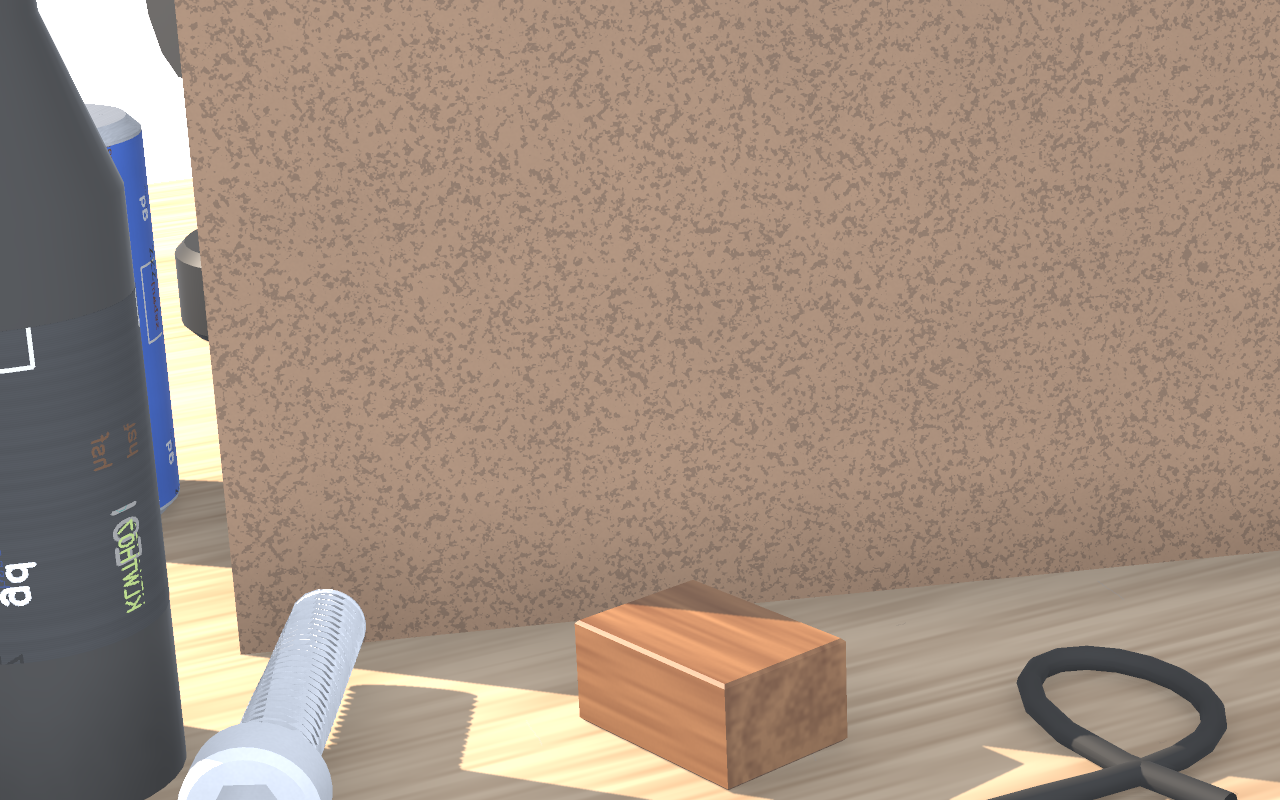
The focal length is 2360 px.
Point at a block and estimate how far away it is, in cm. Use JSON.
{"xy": [712, 682], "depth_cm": 52.6}
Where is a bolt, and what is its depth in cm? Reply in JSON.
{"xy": [286, 711], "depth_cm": 52.4}
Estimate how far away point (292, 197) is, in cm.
58.5
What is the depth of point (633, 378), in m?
0.612
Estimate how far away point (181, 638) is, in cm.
63.0
